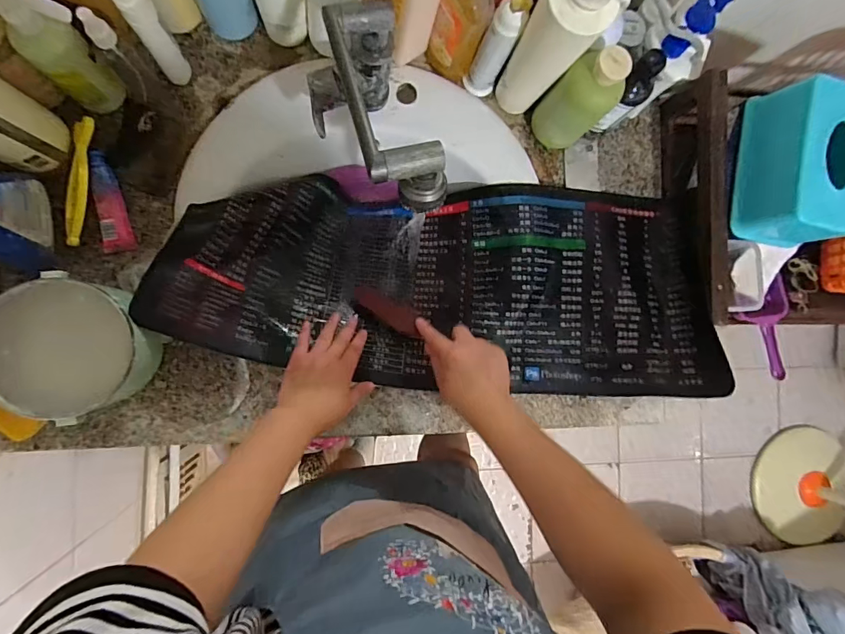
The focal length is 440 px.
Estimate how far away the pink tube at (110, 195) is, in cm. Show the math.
Opposite edges: (99, 151), (120, 252)
Real size: about 12.6 cm
Size in pixels = sqrt((120 - 99)^2 + (252 - 151)^2) = 103 px
Depth = focal length * real size / size in pixels = 440 * 12.6 / 103 = 53.8 cm
